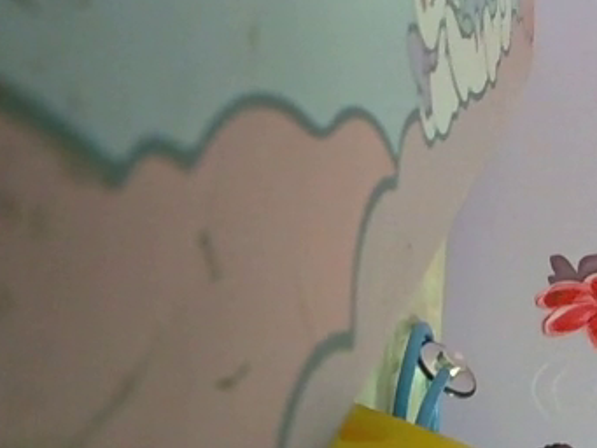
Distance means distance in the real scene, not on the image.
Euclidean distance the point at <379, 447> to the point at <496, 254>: 60cm.
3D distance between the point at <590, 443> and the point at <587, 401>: 3cm.
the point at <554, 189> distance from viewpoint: 64cm.
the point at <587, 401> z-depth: 59cm.
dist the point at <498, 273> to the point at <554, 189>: 9cm.
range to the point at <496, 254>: 65cm.
